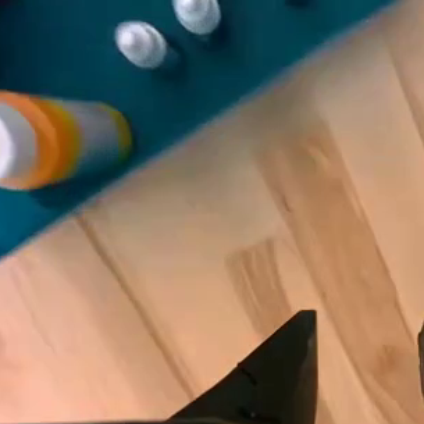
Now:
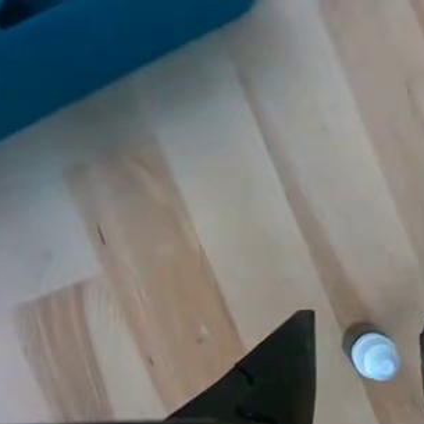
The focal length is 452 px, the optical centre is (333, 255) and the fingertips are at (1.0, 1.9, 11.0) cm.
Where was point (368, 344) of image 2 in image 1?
out of view
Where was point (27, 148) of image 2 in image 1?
[224, 135]
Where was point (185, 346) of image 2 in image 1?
[350, 285]
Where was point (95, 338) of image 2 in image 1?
[284, 281]
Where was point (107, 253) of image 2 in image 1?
[290, 217]
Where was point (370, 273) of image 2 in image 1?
out of view
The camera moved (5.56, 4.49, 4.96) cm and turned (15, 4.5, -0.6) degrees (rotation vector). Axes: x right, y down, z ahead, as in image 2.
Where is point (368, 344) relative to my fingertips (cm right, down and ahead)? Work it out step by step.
In image 1: out of view, so can't triangulate
Depth ≈ 17.7 cm
Right of the camera = (x - centre x) * depth / focal length = (368 - 333) * 17.7 / 452 = 1.4 cm
Down from the camera = (y - centre y) * depth / focal length = (344 - 255) * 17.7 / 452 = 3.5 cm
Offset = (right, down, depth) - fingertips = (1.4, 3.5, 17.7) - (1.0, 1.9, 11.0) = (0.4, 1.6, 6.7) cm
Between the fingers? no
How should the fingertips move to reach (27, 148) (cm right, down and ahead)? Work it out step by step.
In image 1: (224, 135)
Lens distortion: small
Corrected for the turn = (224, 135) rotated by (-15, -4.5, 0.6) degrees = (191, 254)
Disparity in x = 191 - 27 = 164 px
Pixels from centre = 191 - 333 = -142 px
Depth = (focal length * move right - pixels from centre * move ahead) / disparity = (452 * 5.56 - (-142) * 4.96) / 164 = (2513.12 - (-704.32)) / 164 = 3217.44 / 164 = 19.6 cm
Right of the camera ≈ -13.5 cm
Down from the camera ≈ -4.7 cm
Offset = (right, down, depth) - fingertips = (-13.5, -4.7, 19.6) - (1.0, 1.9, 11.0) = (-14.5, -6.6, 8.6) cm
Between the fingers? no
